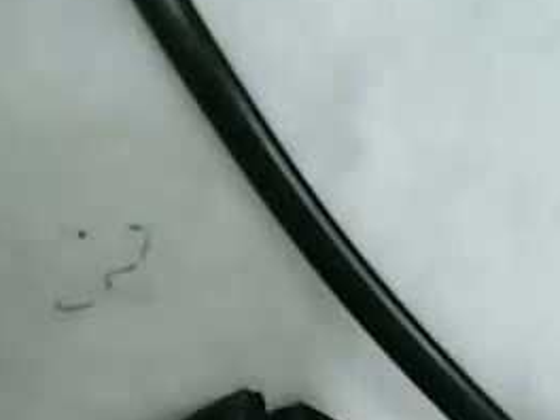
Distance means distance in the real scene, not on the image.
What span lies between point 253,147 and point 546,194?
0.112 feet

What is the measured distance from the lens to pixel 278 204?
110 mm

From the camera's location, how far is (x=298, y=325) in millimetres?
120

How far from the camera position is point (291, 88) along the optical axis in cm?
11.0

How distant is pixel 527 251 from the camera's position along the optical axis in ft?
0.37

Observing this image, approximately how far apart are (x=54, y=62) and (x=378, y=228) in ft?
0.14

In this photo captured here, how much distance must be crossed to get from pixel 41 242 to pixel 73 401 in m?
0.02

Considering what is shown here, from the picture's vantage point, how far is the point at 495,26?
106 millimetres

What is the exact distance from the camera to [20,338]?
12.2 cm

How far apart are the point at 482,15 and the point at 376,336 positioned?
0.125ft

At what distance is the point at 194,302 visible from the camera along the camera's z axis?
0.392 feet

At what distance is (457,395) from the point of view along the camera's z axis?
116 mm

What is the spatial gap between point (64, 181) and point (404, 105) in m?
0.04

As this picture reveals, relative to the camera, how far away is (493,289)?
115mm

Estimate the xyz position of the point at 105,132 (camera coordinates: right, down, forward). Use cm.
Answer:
(-2.0, -0.9, 11.3)

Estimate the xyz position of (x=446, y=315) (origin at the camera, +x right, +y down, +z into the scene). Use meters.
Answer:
(0.020, 0.013, 0.116)

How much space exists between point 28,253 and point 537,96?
0.206 feet

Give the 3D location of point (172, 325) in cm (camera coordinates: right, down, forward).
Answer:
(-1.4, 1.5, 12.1)
